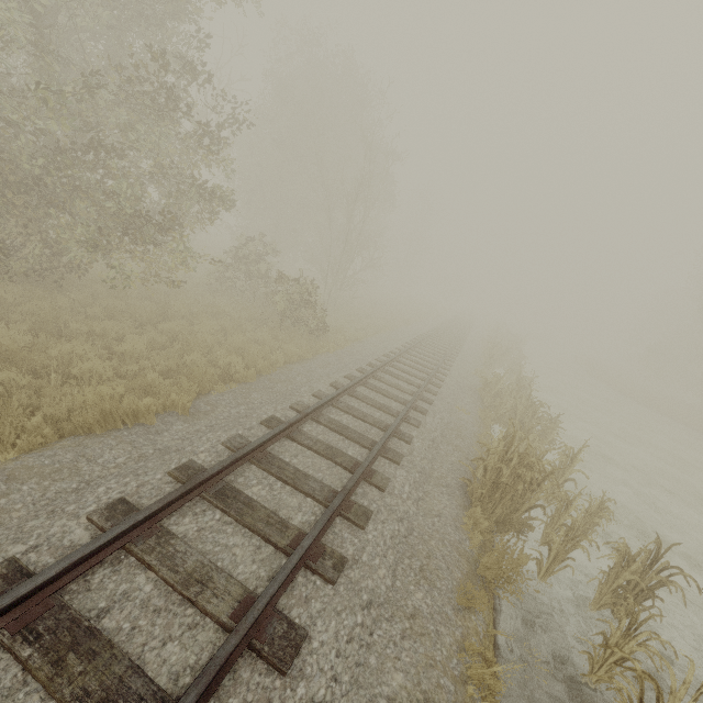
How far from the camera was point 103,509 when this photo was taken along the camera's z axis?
3742 millimetres

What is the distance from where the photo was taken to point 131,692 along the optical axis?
8.18 ft

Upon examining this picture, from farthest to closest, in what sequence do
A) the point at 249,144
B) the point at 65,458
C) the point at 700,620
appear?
the point at 249,144 > the point at 700,620 > the point at 65,458

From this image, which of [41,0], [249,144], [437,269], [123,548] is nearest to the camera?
[123,548]

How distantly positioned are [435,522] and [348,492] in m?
1.64

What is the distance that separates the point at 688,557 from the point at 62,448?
44.3ft

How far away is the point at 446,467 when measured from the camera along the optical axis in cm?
743

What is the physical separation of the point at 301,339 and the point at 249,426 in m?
7.39

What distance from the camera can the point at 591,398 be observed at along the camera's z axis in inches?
997

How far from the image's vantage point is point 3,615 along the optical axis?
263 centimetres

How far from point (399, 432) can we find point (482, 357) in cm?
1586

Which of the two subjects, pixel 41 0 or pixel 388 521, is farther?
pixel 41 0

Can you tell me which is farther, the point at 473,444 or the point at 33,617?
the point at 473,444

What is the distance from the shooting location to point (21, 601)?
8.95 feet

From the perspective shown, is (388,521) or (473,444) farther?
(473,444)

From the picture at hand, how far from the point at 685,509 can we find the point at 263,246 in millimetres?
19225

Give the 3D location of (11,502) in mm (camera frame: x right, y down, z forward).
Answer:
(-3580, 1590, 3701)

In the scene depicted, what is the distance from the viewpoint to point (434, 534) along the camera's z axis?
17.6 ft

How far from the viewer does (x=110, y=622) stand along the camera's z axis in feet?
9.47

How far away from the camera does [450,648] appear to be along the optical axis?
3842mm

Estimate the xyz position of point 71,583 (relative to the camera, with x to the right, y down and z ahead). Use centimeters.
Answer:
(-243, 202, 305)

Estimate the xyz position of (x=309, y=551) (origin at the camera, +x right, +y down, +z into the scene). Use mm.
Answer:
(-488, 2312, 4055)
